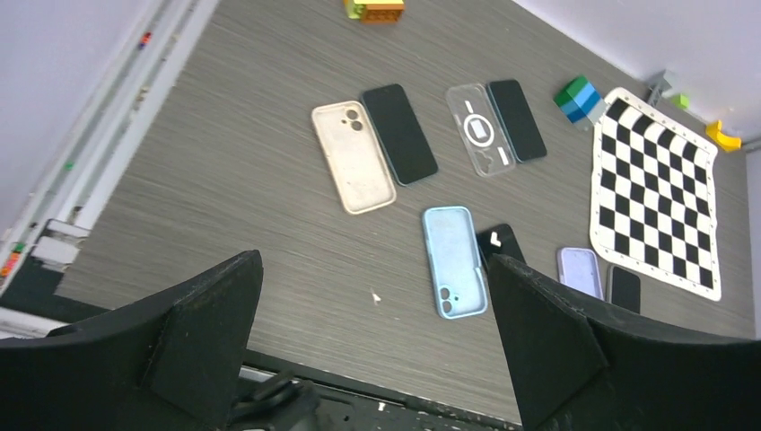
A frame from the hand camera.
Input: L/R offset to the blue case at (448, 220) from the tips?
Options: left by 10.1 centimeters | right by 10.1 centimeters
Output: right by 10.1 centimeters
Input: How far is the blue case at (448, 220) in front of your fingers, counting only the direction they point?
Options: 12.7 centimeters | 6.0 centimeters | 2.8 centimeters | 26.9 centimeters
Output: 26.9 centimeters
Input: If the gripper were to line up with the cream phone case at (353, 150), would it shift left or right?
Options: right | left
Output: left
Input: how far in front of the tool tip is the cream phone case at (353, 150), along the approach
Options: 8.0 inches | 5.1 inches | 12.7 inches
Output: 12.7 inches
